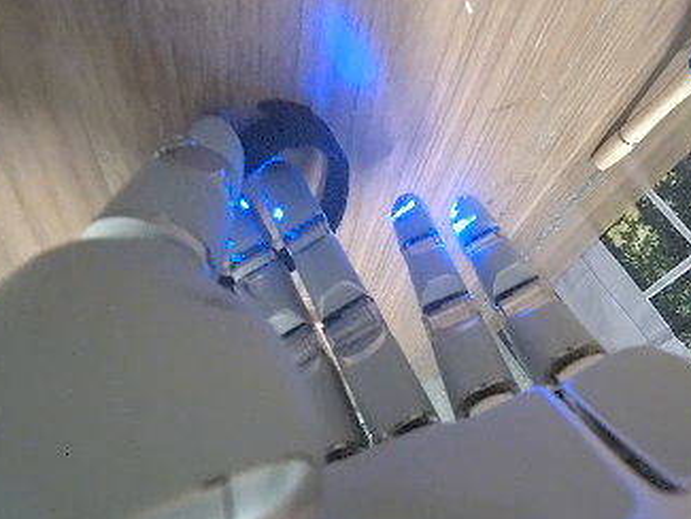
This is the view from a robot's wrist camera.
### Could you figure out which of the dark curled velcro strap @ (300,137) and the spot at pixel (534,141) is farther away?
The spot at pixel (534,141).

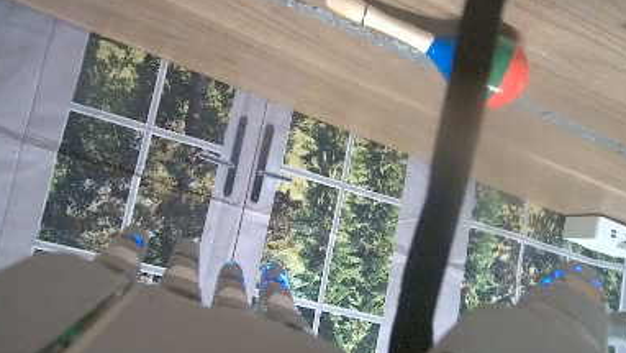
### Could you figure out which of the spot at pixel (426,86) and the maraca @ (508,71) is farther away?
The spot at pixel (426,86).

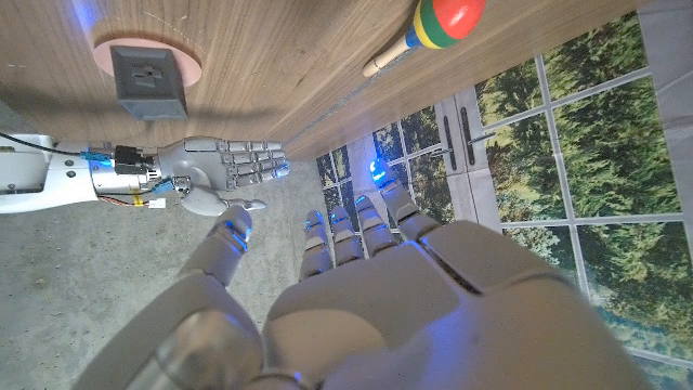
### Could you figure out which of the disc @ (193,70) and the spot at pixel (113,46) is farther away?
The disc @ (193,70).

